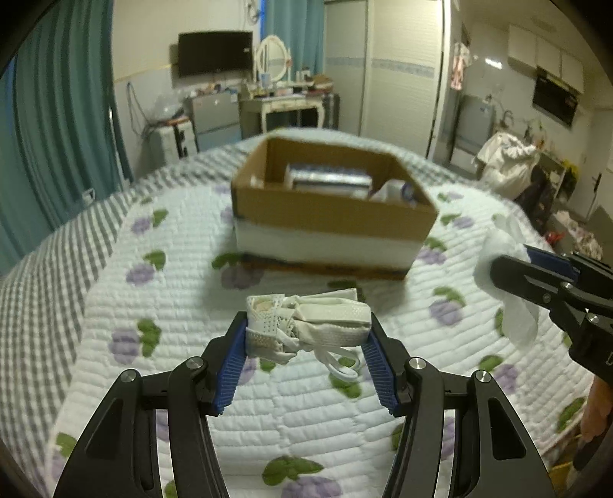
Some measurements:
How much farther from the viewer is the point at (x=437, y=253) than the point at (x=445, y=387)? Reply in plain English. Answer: 0.260 m farther.
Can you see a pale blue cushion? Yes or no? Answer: no
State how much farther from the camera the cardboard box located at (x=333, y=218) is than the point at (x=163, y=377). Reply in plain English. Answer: Close to 0.160 m.
